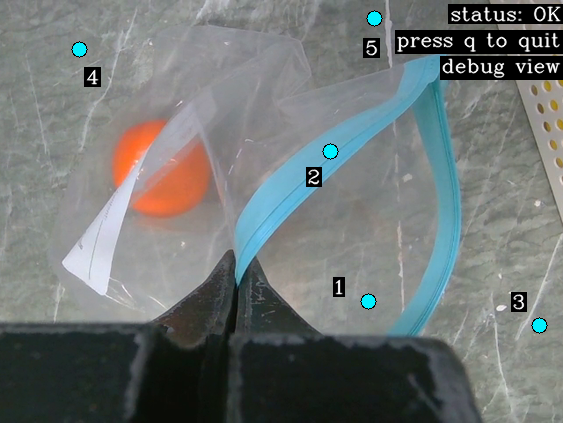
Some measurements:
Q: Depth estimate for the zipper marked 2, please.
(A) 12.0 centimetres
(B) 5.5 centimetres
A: A
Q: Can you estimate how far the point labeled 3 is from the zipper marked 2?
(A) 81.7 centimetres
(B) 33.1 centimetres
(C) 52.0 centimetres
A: B
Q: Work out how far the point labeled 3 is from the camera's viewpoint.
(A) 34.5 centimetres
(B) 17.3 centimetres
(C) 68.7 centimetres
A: A
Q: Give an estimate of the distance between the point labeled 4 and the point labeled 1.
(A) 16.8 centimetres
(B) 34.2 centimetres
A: B
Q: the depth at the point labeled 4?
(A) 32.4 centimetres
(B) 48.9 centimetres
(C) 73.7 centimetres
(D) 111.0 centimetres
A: A
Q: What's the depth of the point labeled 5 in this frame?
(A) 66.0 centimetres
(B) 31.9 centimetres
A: B
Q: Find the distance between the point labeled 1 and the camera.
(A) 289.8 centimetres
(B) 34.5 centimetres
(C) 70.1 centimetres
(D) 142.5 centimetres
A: B
